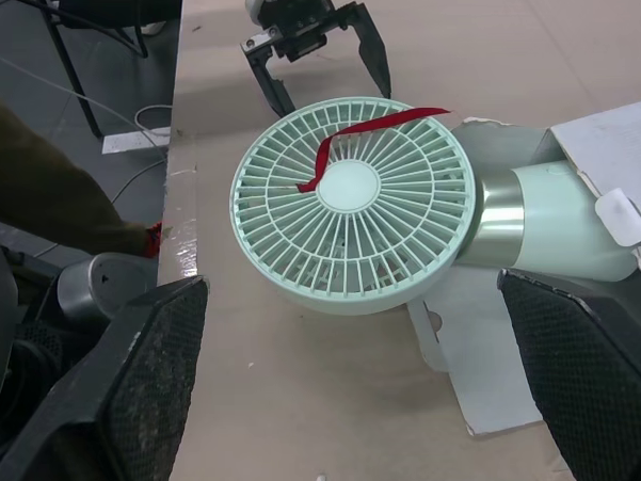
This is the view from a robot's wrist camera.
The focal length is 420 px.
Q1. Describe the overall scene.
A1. A pale green fan with a red ribbon across its grille sits on a tan work surface, next to an open white box holding a pale green cylindrical part with a metallic band. Dark gripper fingers frame the near side of the view, and another dark gripper reaches in from the far side. To the left, someone's sleeved arm is visible above a grey floor with cables.

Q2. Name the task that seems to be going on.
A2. Possibly packing or unpacking a small fan

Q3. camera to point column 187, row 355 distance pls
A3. 83 mm

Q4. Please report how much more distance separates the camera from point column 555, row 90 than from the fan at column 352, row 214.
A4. 150 mm

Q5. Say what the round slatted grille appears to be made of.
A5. Pale green plastic

